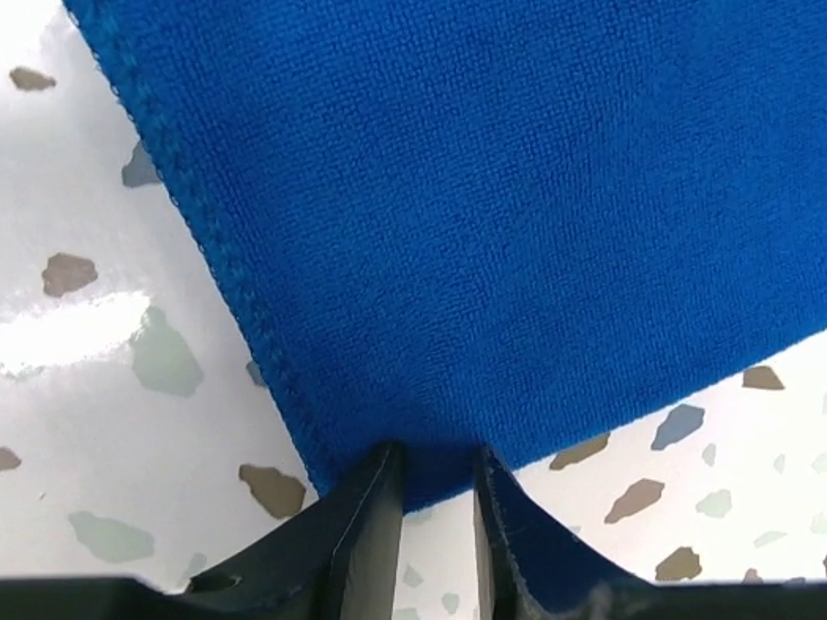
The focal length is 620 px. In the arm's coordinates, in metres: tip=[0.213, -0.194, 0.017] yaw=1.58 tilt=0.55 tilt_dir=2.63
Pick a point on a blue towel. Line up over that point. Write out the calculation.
Blue towel: pixel (507, 209)
Going straight down, the gripper lands at: (434, 454)
Gap right in the image ≈ 0.017 m
Gap up in the image ≈ 0.058 m
Image right, in the arm's axes = (cos(yaw), sin(yaw)) = (cos(1.58), sin(1.58)) = (-0.009, 1.000)
Image up, in the arm's axes = (-sin(yaw), cos(yaw)) = (-1.000, -0.009)
Move = gap right · image right + gap up · image up = 0.017 · (-0.009, 1.000) + 0.058 · (-1.000, -0.009) = (-0.058, 0.016) m
Goal = tip + move = (0.213, -0.194) + (-0.058, 0.016) = (0.155, -0.178) m
Distance to move = √((-0.058)² + 0.016²) = 0.060 m
Lined up already (within 0.02 m)? 0.060 ≥ 0.02, so no
